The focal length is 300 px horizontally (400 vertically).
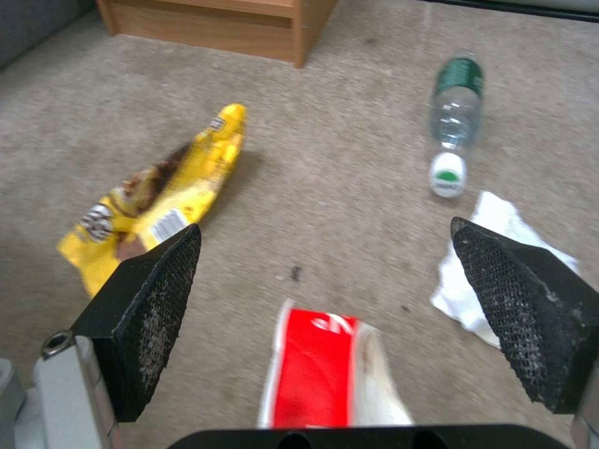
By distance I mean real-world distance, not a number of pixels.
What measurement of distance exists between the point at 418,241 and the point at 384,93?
0.694 ft

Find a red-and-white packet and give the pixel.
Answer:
[324, 367]

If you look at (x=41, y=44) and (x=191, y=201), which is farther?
(x=41, y=44)

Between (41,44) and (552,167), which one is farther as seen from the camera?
(41,44)

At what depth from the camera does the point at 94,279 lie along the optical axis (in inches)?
10.42

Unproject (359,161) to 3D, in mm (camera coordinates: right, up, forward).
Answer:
(72, 58, 367)

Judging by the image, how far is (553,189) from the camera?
0.33m

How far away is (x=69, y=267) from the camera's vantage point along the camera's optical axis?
29.0 cm

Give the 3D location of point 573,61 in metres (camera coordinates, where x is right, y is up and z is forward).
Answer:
(0.427, 0.191, 0.465)

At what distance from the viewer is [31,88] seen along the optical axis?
0.46 meters

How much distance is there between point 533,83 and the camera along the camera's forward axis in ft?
1.43

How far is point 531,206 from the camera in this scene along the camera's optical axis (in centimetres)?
31.4

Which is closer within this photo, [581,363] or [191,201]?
[581,363]

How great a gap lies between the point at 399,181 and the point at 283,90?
0.21 metres

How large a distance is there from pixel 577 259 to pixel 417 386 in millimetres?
189

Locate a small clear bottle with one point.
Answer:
[457,119]

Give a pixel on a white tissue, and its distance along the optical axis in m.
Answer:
(459, 287), 0.253 m

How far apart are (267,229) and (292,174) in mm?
69

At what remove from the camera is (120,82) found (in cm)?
46.9

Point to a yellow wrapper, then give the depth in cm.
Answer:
(163, 199), 30.3 cm

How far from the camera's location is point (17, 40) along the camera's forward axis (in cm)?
49.8
